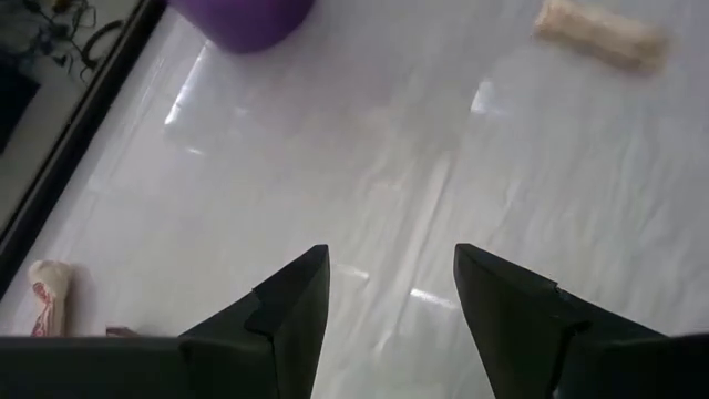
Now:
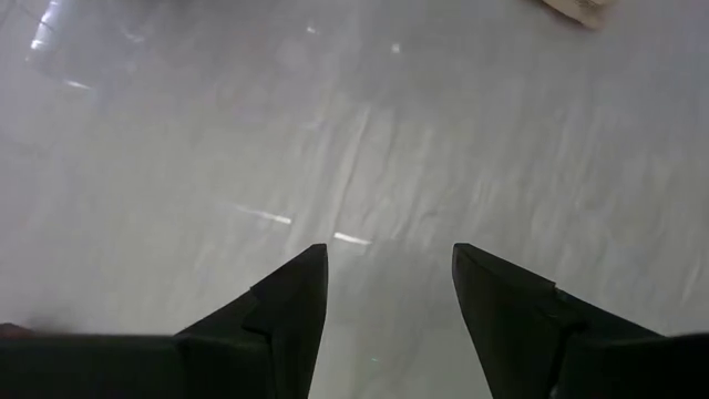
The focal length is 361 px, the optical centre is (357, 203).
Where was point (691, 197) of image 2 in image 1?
out of view
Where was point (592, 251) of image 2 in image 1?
[667, 293]
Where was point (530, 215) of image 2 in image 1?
[590, 253]
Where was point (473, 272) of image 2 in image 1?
on the gripper
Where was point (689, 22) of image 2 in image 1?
out of view
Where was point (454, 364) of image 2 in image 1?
out of view
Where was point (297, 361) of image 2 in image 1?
on the gripper
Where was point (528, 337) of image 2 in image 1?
on the gripper
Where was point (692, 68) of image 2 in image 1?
out of view
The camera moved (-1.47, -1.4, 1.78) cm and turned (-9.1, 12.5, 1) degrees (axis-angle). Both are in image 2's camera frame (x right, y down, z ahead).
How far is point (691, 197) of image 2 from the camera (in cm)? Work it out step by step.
Match in image 1: out of view, so can't triangulate
Depth ≈ 19.2 cm
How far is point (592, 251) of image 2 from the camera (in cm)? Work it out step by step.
Match in image 1: (667, 293)
Lens distortion: small
With the camera's turn undone = (667, 293) rotated by (9.1, -12.5, -1) degrees = (546, 222)
Disparity in x = 546 − 592 = -46 px
Pixels from centre = 546 − 357 = 189 px
Depth = (focal length × move right − pixels from centre × move ahead) / disparity = (361 × (-1.47) − 189 × 1.78) / (-46) = (-530.67 − 336.42) / (-46) = -867.09 / (-46) = 18.8 cm
